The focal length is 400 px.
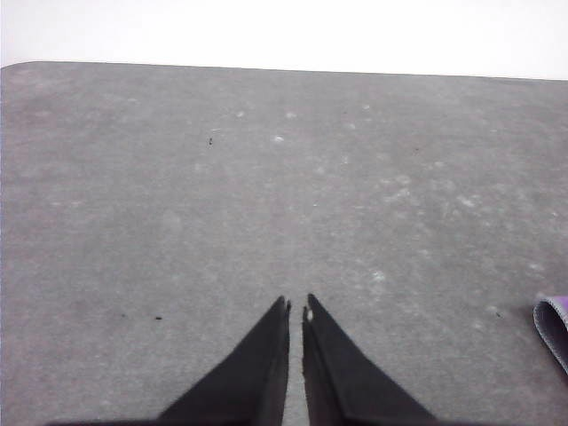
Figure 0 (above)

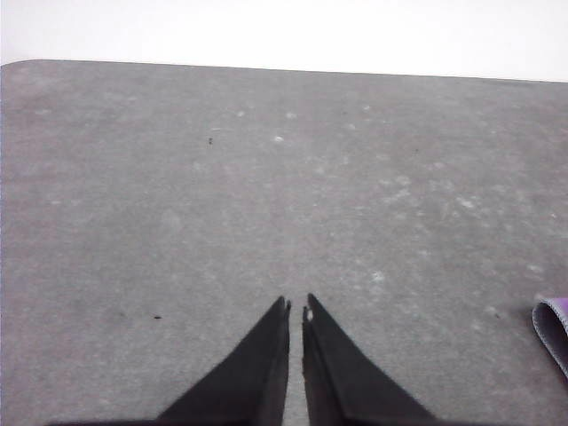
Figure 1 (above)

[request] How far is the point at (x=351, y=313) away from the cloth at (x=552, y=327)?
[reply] 128mm
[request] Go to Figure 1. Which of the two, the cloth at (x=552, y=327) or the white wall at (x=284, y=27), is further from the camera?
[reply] the white wall
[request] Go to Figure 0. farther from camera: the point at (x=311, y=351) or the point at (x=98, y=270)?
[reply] the point at (x=98, y=270)
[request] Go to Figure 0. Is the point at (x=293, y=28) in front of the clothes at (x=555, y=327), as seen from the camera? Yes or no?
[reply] no
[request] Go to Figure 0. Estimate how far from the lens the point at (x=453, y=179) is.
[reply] 422mm
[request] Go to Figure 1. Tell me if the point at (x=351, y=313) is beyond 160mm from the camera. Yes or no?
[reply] yes
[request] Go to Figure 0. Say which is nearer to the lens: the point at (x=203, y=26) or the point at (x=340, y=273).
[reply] the point at (x=340, y=273)
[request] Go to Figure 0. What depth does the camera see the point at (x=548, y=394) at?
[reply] 226mm
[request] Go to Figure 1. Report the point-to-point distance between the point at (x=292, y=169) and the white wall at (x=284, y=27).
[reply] 359mm
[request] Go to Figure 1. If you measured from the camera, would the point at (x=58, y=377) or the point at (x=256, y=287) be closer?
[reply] the point at (x=58, y=377)
